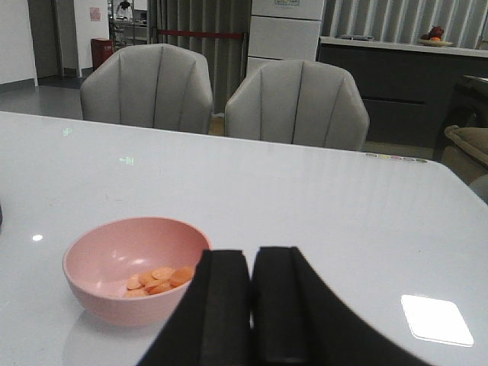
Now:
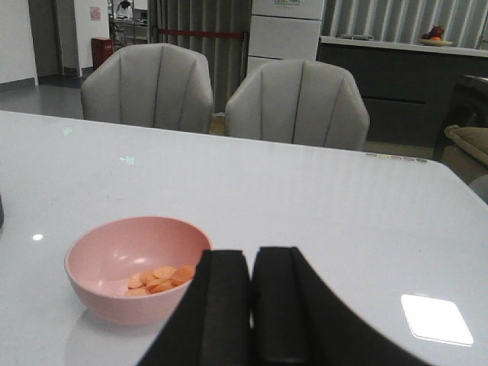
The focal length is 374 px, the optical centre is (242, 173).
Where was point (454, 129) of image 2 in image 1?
[454, 129]
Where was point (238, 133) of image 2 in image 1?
[237, 133]
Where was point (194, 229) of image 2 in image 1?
[194, 230]
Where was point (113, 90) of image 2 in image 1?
[113, 90]
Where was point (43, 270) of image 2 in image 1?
[42, 271]
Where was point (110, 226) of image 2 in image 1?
[109, 227]
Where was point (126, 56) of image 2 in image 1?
[126, 56]
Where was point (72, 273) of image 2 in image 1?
[70, 274]
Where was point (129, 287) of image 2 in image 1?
[127, 288]
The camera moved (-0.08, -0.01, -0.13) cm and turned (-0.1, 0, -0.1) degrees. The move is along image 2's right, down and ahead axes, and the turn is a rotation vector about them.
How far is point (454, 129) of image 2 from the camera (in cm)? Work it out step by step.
In image 1: (454, 129)
Lens distortion: small
Without the rotation = (454, 129) rotated by (0.1, 0, 0.1) degrees = (454, 129)
Disparity in x = 454 - 454 = 0 px, too small to triangulate
Depth ≈ 157.1 cm
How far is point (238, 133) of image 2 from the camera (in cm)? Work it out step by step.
In image 1: (237, 133)
Lens distortion: small
Without the rotation = (237, 133) rotated by (0.1, 0, 0.1) degrees = (237, 132)
Disparity in x = 237 - 238 = -1 px, too small to triangulate
Depth ≈ 128.7 cm
